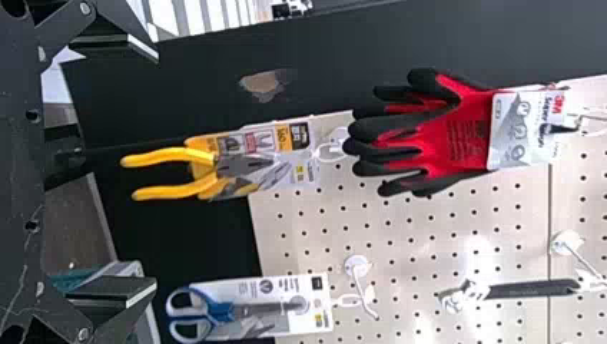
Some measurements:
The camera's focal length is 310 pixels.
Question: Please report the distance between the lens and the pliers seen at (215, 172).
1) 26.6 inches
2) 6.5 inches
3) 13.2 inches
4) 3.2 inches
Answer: 3

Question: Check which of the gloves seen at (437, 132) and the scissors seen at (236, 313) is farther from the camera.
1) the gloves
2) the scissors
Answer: 2

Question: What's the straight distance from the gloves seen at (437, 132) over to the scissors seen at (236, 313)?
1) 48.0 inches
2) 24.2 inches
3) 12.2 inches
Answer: 3

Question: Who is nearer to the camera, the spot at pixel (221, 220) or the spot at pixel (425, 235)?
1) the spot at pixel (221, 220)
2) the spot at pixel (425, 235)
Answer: 2

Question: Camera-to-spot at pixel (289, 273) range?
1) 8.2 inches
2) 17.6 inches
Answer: 2

